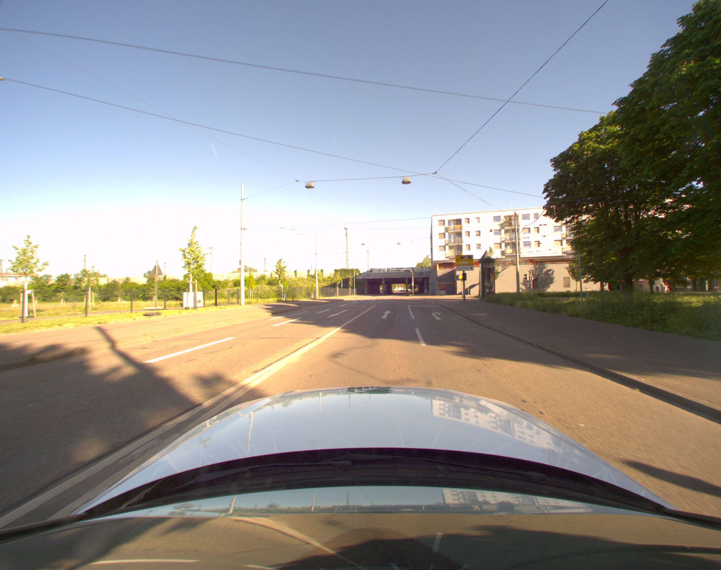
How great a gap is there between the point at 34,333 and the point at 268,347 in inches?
353

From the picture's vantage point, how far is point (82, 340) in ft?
26.8

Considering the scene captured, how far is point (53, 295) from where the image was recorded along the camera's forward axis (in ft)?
45.9

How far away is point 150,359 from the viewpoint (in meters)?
6.01

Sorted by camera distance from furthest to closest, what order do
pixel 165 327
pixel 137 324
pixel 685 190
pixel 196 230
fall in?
pixel 196 230, pixel 685 190, pixel 137 324, pixel 165 327

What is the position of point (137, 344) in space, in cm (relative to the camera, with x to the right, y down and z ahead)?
(-711, 187, 841)

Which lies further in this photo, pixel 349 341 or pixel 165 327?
pixel 165 327

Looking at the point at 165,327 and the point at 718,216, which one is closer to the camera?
the point at 165,327

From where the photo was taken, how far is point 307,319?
1422cm

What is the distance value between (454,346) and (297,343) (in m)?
4.14

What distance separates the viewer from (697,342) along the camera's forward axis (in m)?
6.32

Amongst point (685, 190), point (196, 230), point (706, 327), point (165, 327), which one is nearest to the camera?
point (706, 327)

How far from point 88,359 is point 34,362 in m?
1.28

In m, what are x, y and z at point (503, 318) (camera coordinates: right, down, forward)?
(6.44, 1.61, 12.56)

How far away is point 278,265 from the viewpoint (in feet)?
109

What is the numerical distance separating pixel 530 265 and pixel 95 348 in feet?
196

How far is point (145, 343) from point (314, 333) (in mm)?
5150

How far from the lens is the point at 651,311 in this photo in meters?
8.79

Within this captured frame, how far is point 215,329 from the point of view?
11.3 m

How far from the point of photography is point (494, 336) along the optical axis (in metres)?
8.50

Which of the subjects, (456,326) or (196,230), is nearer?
(456,326)

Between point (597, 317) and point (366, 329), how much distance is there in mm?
9198

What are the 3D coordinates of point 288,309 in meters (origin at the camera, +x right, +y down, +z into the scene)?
(-6.07, 2.00, 21.10)
